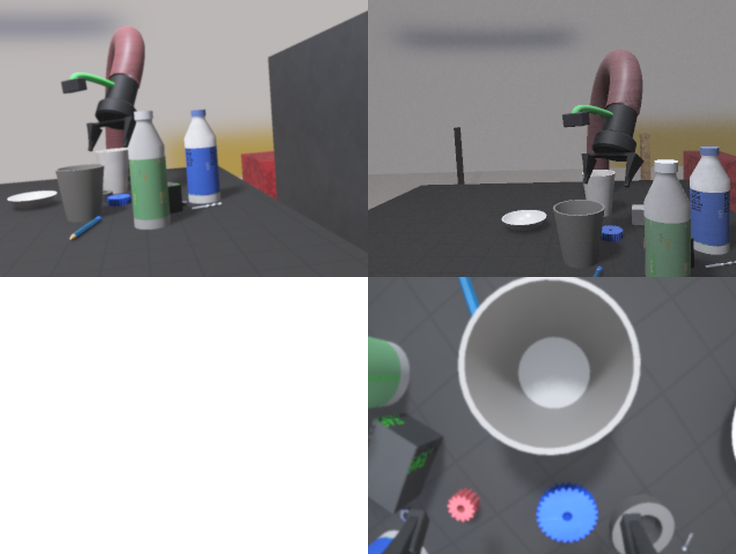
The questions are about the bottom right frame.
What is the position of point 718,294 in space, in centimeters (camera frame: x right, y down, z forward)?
(14.8, -10.6, 21.5)

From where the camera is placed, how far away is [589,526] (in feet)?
0.730

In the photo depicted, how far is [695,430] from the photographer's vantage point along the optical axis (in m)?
0.227

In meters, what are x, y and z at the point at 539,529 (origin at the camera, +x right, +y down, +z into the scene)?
(-0.011, 0.099, 0.240)

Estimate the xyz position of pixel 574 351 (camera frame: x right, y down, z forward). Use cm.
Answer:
(1.8, -4.9, 22.1)

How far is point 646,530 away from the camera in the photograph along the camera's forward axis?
0.776 ft

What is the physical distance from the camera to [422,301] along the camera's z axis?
226 millimetres

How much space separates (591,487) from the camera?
0.770 feet

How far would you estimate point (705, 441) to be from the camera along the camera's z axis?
227 mm

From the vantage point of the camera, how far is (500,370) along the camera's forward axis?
0.612 ft

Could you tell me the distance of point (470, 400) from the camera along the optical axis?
137 mm

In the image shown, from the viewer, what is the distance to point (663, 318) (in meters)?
0.220
